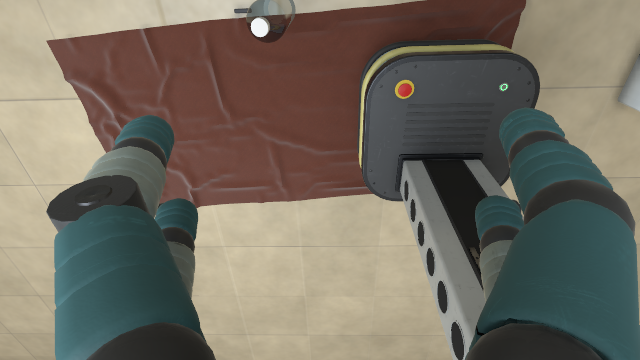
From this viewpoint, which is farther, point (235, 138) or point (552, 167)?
point (235, 138)

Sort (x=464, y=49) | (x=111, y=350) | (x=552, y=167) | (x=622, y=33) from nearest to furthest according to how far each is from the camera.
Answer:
1. (x=111, y=350)
2. (x=552, y=167)
3. (x=464, y=49)
4. (x=622, y=33)

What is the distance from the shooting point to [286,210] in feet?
4.441

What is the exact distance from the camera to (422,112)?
846 millimetres

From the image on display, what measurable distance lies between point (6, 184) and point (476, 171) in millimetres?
1734

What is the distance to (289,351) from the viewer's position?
1.951 meters

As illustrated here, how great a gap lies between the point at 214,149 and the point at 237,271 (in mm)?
665

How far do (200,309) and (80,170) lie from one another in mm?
918

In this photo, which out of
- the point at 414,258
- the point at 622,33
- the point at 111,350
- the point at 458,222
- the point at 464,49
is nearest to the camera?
the point at 111,350

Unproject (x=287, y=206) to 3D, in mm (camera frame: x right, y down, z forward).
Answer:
(-134, 109, 1342)

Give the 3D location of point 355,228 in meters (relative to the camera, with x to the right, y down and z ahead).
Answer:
(0.152, 0.208, 1.399)

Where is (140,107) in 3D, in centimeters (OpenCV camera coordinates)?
(-61.4, -24.8, 111.5)

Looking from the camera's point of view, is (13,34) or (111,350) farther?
(13,34)

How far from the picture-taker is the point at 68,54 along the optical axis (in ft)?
3.365

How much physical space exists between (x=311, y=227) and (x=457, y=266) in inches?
34.02

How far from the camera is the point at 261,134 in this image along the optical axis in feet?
3.805

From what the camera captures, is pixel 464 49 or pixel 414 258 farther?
pixel 414 258

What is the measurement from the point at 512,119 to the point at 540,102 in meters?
1.196

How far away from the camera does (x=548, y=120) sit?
4.03 inches

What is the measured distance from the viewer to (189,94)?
108.8 cm

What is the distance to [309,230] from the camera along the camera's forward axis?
1.412 meters

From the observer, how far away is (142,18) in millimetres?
964

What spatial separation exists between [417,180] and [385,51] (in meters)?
0.374
